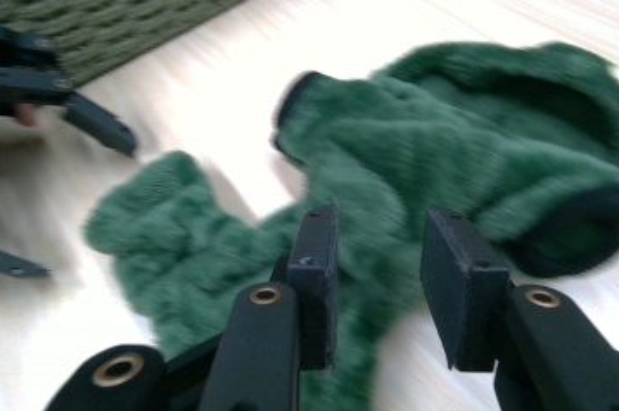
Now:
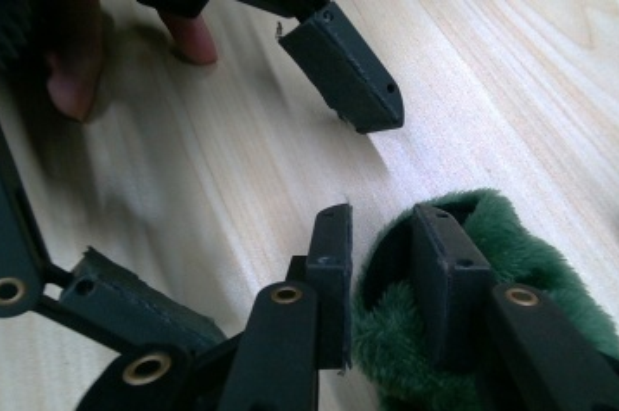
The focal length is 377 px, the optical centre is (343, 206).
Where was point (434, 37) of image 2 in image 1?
[183, 96]
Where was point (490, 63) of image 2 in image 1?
[213, 102]
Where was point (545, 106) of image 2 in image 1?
[241, 116]
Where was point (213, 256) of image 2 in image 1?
[55, 241]
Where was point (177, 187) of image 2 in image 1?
[35, 213]
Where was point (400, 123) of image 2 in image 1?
[137, 145]
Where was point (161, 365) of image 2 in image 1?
on the gripper
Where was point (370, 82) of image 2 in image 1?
[115, 128]
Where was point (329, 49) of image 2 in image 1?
[88, 117]
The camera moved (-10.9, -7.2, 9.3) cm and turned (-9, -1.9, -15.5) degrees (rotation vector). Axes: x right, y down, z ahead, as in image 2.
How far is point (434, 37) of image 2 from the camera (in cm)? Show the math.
Same point in image 1: (183, 96)
Lens distortion: small
Corrected for the turn = (183, 96) rotated by (9, 1.9, 15.5) degrees = (232, -10)
Shift in x = 232 - 434 = -202 px
Pixels from centre = 232 - 343 = -111 px
Depth = (focal length * move right - pixels from centre * move ahead) / shift = (377 * (-10.9) - (-111) * 9.3) / (-202) = (-4109.3 - (-1032.3)) / (-202) = -3077 / (-202) = 15.2 cm
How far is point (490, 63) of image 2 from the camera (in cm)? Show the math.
Same point in image 1: (213, 102)
Lens distortion: small
Corrected for the turn = (213, 102) rotated by (9, 1.9, 15.5) degrees = (261, 5)
Shift in x = 261 - 490 = -229 px
Pixels from centre = 261 - 343 = -82 px
Depth = (focal length * move right - pixels from centre * move ahead) / shift = (377 * (-10.9) - (-82) * 9.3) / (-229) = (-4109.3 - (-762.6)) / (-229) = -3346.7 / (-229) = 14.6 cm
